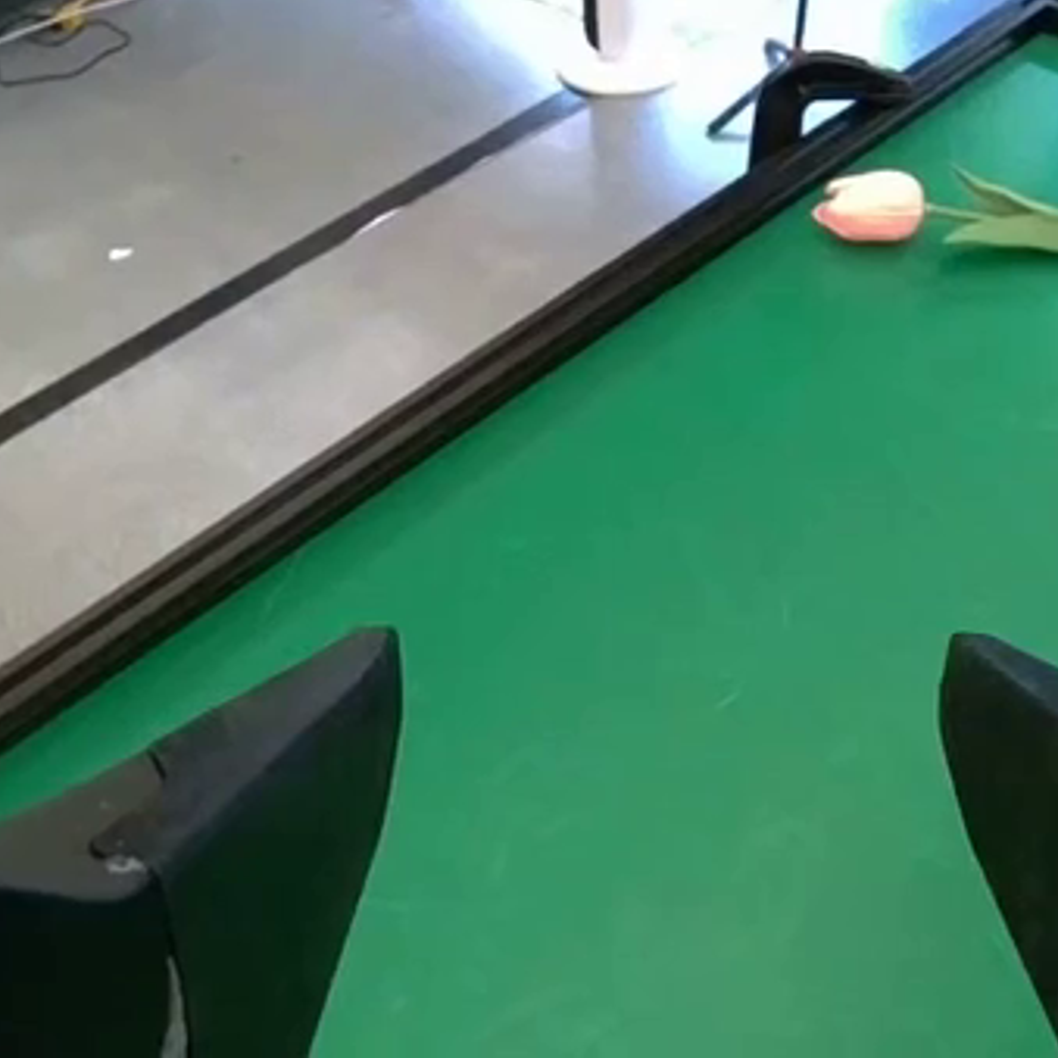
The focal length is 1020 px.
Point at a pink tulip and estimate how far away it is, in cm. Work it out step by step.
Position in the image: (872, 210)
Edges: (819, 205), (925, 205)
Apparent size = 925 − 819 = 106 px
Real size ≈ 5.1 cm
Depth = focal length × real size / apparent size = 1020 × 5.1 / 106 = 49.1 cm
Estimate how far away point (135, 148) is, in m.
2.23
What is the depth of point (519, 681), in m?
0.37
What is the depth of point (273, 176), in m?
2.12
